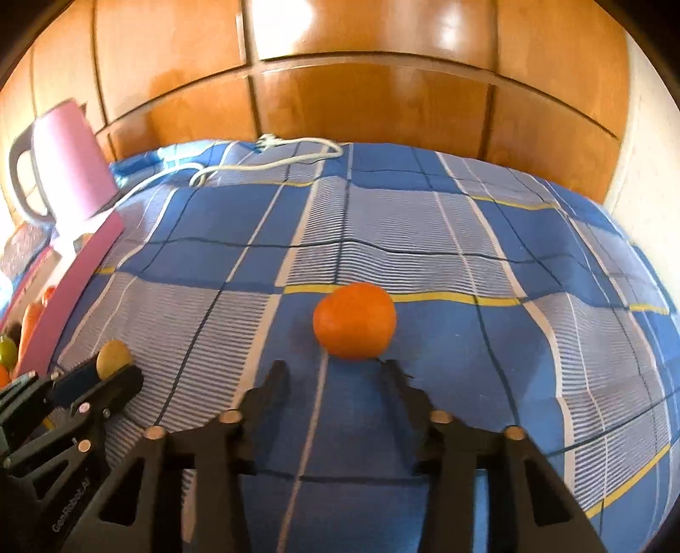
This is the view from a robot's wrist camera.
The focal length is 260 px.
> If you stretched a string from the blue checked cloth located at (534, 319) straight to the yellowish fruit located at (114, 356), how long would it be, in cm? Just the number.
26.4
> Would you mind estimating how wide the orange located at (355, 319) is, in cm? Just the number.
3.8
